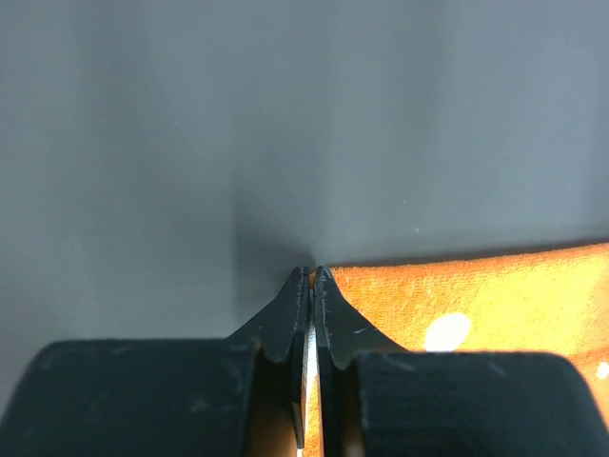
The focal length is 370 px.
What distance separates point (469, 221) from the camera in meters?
0.176

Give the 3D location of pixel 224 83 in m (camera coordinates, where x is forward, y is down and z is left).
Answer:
(0.125, -0.049, 0.029)

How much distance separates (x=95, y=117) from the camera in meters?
0.115

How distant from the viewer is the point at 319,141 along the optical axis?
0.141 m

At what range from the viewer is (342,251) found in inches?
6.15

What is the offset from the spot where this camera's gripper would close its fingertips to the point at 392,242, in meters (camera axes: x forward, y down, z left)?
(0.014, -0.013, -0.036)

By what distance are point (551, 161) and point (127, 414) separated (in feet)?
0.698

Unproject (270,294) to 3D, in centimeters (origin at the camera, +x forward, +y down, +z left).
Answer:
(15.0, 2.6, 1.6)

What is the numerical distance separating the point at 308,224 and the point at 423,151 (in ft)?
0.193

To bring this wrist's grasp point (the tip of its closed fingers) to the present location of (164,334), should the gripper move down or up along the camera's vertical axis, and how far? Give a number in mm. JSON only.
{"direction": "down", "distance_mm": 20}

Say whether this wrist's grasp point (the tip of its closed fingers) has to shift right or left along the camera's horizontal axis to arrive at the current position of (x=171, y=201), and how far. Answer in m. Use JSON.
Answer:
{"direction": "left", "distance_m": 0.049}

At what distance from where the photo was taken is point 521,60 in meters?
0.164

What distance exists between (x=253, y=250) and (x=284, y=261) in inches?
0.52

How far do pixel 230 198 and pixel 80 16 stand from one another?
0.228ft

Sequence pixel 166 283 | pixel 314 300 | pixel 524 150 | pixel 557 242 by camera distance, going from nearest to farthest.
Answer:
1. pixel 314 300
2. pixel 166 283
3. pixel 524 150
4. pixel 557 242

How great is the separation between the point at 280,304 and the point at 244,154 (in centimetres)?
5.8

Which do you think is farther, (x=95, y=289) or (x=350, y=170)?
(x=350, y=170)

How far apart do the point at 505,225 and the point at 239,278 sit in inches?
5.26

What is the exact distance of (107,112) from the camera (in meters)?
0.115

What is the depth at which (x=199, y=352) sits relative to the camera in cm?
3.4

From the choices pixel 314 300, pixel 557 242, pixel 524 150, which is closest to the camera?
pixel 314 300

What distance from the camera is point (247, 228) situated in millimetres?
140

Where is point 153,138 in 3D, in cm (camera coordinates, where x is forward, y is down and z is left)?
(12.1, -3.0, 5.1)

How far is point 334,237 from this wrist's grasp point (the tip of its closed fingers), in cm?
1.9

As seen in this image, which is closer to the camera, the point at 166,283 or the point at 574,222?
the point at 166,283

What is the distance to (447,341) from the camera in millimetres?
182

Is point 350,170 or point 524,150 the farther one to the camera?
point 524,150
